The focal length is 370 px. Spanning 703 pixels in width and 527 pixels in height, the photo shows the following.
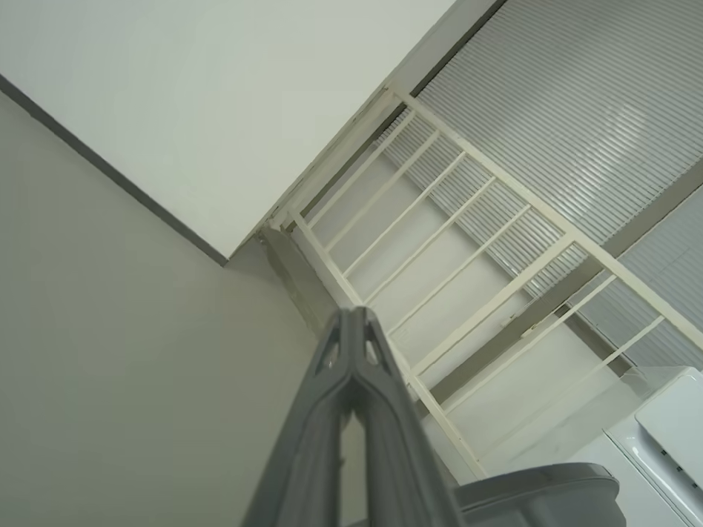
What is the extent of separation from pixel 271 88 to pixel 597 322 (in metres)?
1.147

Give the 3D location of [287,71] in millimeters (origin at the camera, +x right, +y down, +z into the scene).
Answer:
(-179, -538, 999)

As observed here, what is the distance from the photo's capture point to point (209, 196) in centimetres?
114.1

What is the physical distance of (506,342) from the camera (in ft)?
3.635

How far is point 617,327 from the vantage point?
990mm

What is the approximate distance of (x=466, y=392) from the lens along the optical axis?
3.704ft

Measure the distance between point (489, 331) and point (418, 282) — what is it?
0.947 feet

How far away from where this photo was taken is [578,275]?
103.4 centimetres

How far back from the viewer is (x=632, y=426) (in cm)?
38.6

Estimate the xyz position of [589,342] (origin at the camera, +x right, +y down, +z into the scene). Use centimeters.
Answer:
(68.6, 22.7, 101.7)

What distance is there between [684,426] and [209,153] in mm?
1175

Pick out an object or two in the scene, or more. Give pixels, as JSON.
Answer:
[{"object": "cream railing", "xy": [561, 244]}]

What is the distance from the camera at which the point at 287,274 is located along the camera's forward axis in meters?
1.402

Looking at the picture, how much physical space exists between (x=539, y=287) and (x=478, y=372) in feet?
1.055

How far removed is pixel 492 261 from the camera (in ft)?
3.867
